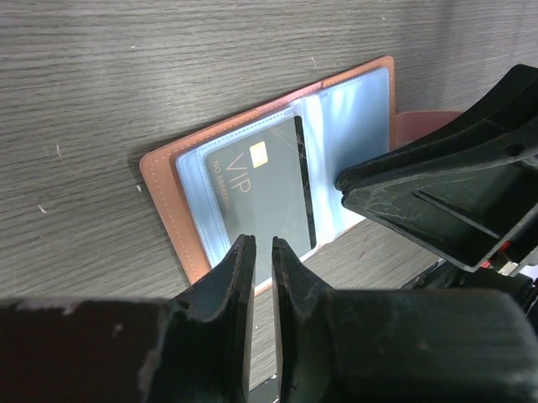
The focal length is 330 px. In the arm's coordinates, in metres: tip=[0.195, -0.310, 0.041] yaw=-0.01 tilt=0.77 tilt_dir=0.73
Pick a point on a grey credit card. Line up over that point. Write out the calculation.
Grey credit card: pixel (258, 174)
Spot straight below the gripper: (240, 228)
Offset right in the picture ≈ 0.012 m
Offset up in the picture ≈ 0.026 m
Picture right, in the arm's axes = (cos(yaw), sin(yaw)) = (cos(-0.01), sin(-0.01)) = (1.000, -0.010)
Picture up, in the arm's axes = (-sin(yaw), cos(yaw)) = (0.010, 1.000)
Move = offset right × picture right + offset up × picture up = 0.012 × (1.000, -0.010) + 0.026 × (0.010, 1.000) = (0.012, 0.026) m
Goal = tip + move = (0.195, -0.310) + (0.012, 0.026) = (0.207, -0.284) m
Distance to move = √(0.012² + 0.026²) = 0.029 m
Lined up before the move (within 0.02 m)? 0.029 ≥ 0.02, so no
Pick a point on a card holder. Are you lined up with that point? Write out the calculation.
Card holder: pixel (346, 111)
Spot straight below the gripper: (240, 228)
Offset right in the picture ≈ 0.072 m
Offset up in the picture ≈ 0.052 m
Picture right, in the arm's axes = (cos(yaw), sin(yaw)) = (cos(-0.01), sin(-0.01)) = (1.000, -0.010)
Picture up, in the arm's axes = (-sin(yaw), cos(yaw)) = (0.010, 1.000)
Move = offset right × picture right + offset up × picture up = 0.072 × (1.000, -0.010) + 0.052 × (0.010, 1.000) = (0.073, 0.051) m
Goal = tip + move = (0.195, -0.310) + (0.073, 0.051) = (0.268, -0.259) m
Distance to move = √(0.073² + 0.051²) = 0.089 m
Lined up (within 0.02 m)? 0.089 ≥ 0.02, so no
